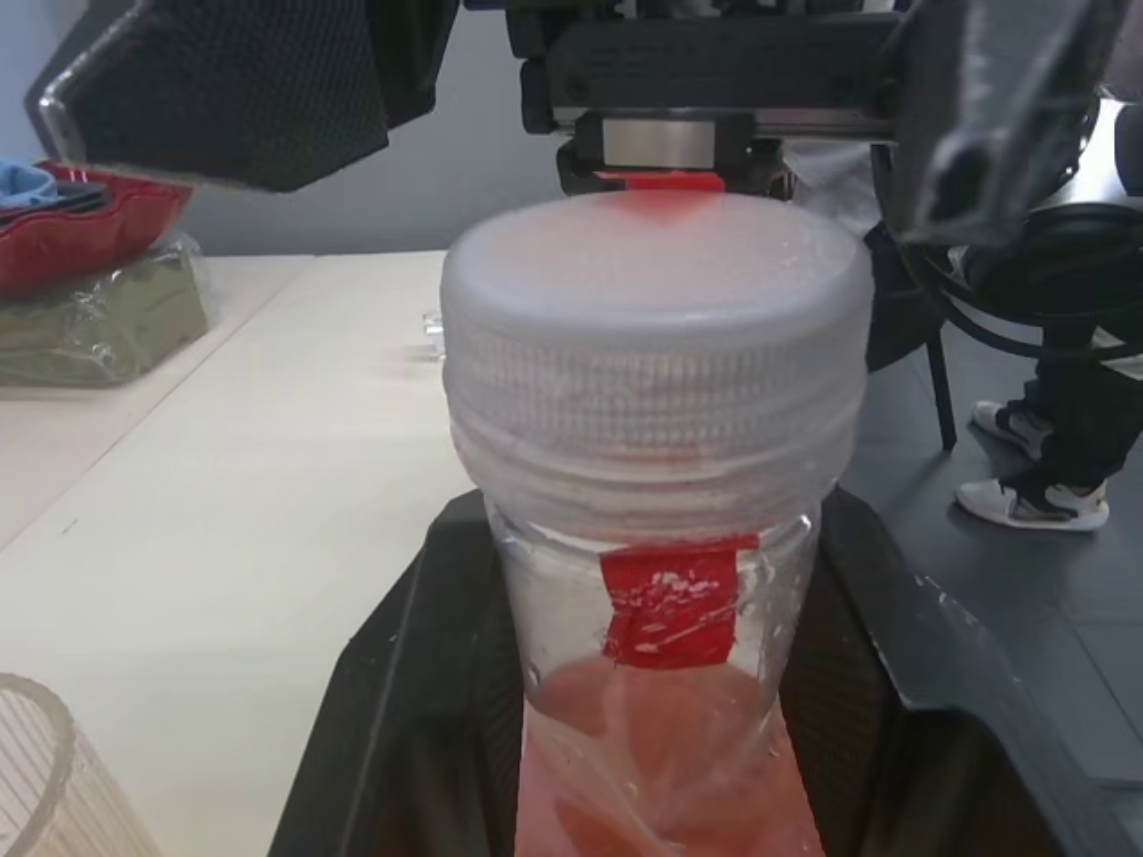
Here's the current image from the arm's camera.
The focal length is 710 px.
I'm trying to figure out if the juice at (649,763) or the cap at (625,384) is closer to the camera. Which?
cap
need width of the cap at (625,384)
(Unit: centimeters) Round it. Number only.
3
